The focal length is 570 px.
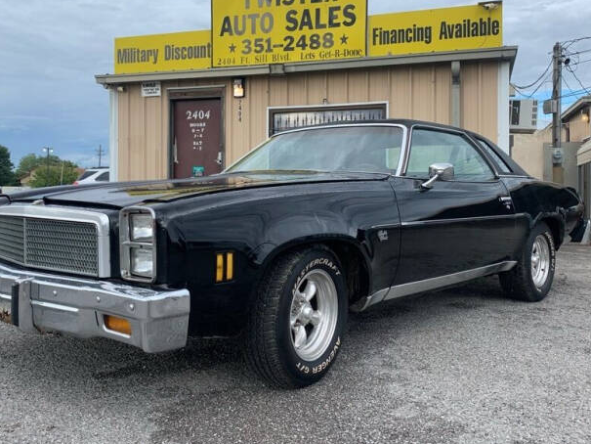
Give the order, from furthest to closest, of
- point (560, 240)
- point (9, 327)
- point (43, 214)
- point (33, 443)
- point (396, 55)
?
point (396, 55) → point (560, 240) → point (9, 327) → point (43, 214) → point (33, 443)

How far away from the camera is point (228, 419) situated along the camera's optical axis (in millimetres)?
2546

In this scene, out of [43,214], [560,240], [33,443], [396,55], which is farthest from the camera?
[396,55]

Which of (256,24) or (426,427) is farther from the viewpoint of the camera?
(256,24)

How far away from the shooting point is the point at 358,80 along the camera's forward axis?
27.3 feet

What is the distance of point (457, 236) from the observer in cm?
392

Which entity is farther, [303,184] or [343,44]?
[343,44]

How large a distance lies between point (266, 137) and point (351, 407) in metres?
6.40

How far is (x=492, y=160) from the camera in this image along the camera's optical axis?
4.79m

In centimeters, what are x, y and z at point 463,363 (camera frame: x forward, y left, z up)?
(333, -95, -80)

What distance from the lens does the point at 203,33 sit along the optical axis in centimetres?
892

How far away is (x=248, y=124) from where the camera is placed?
8794 mm

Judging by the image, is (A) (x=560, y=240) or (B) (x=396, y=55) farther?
(B) (x=396, y=55)

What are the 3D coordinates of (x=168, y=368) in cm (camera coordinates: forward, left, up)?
(319, 70, -80)

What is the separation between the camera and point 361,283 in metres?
3.30

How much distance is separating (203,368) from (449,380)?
51.8 inches

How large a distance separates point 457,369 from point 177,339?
1.65 metres

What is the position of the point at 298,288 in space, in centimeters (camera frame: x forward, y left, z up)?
(286, -1, -32)

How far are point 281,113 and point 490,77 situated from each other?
303cm

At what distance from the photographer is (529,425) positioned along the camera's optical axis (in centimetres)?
253

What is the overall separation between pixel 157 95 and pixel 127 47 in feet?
3.42

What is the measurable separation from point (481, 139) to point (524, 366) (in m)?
2.22

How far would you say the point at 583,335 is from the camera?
3945mm
